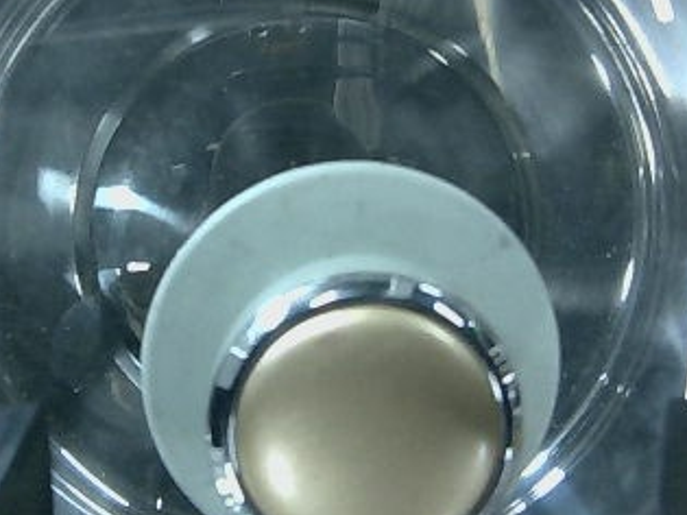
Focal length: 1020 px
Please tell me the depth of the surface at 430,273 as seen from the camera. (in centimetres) Around 15.3 centimeters.
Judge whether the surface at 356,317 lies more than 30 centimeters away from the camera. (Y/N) N.
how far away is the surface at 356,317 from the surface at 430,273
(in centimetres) Around 1.6 centimeters.
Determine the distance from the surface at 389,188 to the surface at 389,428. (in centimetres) Around 3.7 centimeters.
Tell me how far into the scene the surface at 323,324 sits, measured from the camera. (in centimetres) Around 14.2 centimeters.
